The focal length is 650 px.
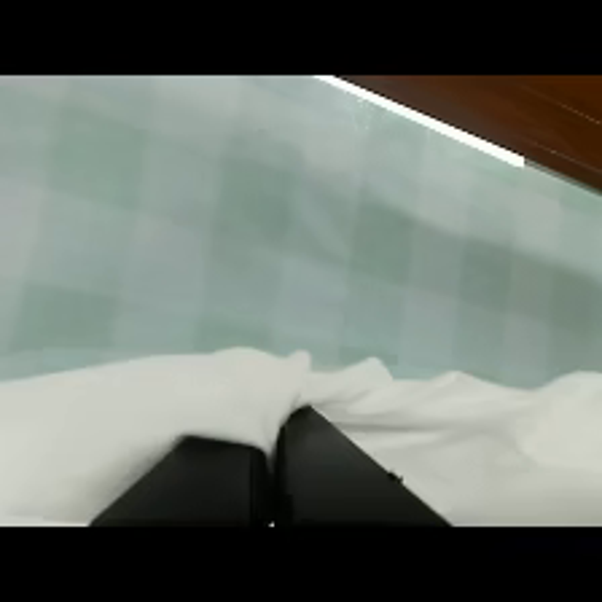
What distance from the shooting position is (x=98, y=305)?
279 mm

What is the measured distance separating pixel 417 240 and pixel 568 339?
0.129 m

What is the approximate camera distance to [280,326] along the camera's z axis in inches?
12.53

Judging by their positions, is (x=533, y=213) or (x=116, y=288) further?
(x=533, y=213)

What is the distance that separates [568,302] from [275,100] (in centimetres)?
22.8

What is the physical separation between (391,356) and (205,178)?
0.135m

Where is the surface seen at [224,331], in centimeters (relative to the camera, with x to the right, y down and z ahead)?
(-2.6, 1.0, 30.5)

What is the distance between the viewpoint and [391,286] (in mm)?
351

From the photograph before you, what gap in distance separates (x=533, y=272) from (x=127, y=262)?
252 millimetres

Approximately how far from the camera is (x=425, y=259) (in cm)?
36.4

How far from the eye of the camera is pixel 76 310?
10.83 inches

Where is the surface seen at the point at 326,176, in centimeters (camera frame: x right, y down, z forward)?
(2.4, -7.1, 33.9)

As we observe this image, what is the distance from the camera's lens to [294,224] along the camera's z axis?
0.327 m

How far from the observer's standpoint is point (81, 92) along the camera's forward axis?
0.284 m

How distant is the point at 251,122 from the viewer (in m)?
0.321

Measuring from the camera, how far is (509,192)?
398 millimetres

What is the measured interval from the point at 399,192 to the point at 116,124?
0.157 meters

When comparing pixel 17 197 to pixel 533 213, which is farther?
pixel 533 213

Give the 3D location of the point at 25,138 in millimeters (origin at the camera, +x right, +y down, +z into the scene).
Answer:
(-107, -73, 272)

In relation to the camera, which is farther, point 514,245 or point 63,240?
point 514,245
